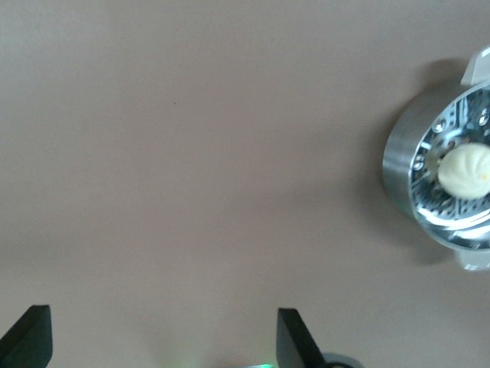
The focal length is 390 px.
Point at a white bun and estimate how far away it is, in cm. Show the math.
Pixel: (470, 170)
Edges: (469, 143), (469, 199)
Apparent size = 199 - 143 = 56 px
Actual size ≈ 8.2 cm
Depth = focal length × actual size / apparent size = 390 × 8.2 / 56 = 57.1 cm
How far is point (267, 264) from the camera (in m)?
0.62
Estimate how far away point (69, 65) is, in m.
0.53
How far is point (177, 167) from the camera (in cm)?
57.2
